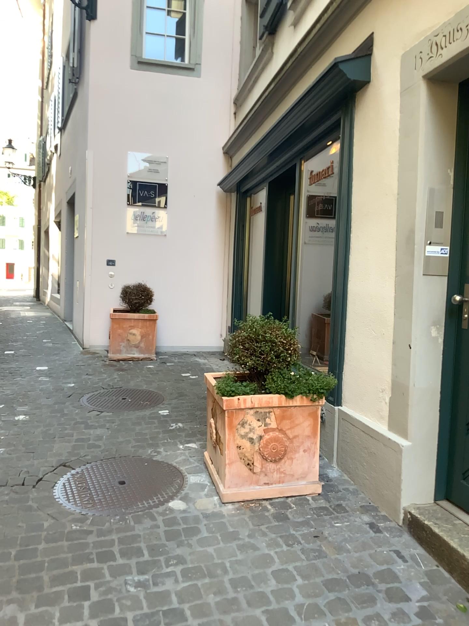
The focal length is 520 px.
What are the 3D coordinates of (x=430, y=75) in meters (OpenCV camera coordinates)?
(0.90, -1.09, 2.41)

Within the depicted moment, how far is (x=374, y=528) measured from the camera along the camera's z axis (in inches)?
99.0

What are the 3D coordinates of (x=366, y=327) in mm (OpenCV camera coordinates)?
(751, 95, 2980)

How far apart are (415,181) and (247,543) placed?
6.10ft

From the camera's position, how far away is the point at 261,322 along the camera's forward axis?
9.45 ft

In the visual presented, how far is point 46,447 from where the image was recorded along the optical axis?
11.1ft

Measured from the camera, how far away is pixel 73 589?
201 cm

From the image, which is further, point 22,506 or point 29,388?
point 29,388

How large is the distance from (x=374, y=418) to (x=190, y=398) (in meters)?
2.05

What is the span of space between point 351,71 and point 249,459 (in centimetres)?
221

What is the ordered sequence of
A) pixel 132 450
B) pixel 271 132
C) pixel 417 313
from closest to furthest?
pixel 417 313 < pixel 132 450 < pixel 271 132

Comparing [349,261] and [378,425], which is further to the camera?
[349,261]

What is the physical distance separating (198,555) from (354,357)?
1.43 metres

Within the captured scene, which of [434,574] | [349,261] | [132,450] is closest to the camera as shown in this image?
[434,574]

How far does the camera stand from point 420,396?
253 cm

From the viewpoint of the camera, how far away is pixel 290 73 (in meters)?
4.11

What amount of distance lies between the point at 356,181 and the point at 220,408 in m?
1.54

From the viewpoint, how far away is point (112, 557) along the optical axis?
2.22m

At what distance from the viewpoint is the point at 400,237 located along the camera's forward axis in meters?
2.56

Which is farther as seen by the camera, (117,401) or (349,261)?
(117,401)

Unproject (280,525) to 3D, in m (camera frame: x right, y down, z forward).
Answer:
(0.22, 1.03, 2.50)

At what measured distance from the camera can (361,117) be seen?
3020 mm

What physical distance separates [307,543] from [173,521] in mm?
655
